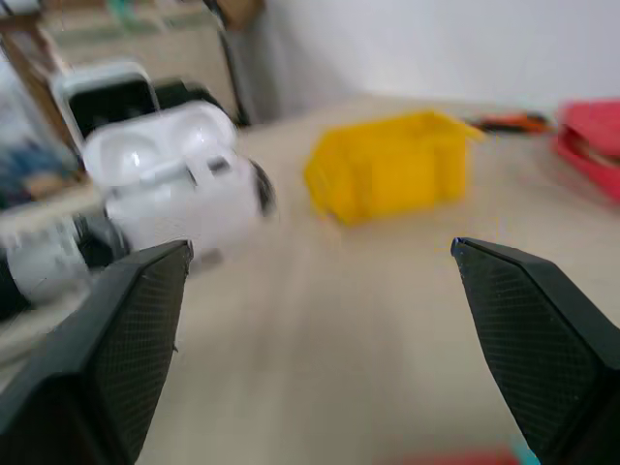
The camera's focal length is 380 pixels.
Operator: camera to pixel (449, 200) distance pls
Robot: 16.7 inches.
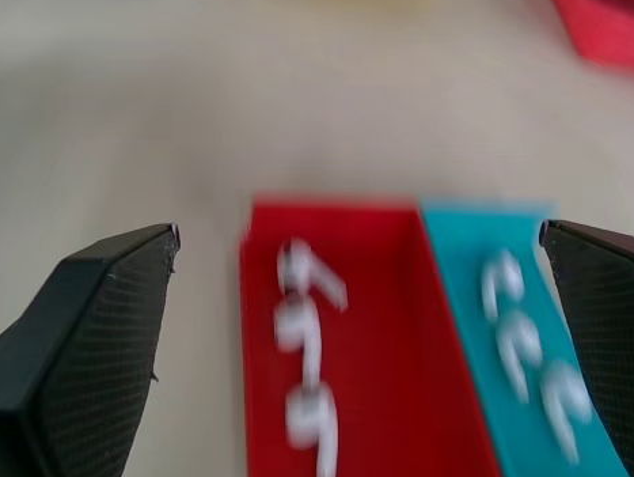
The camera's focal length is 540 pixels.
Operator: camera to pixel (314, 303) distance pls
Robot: 10.1 inches.
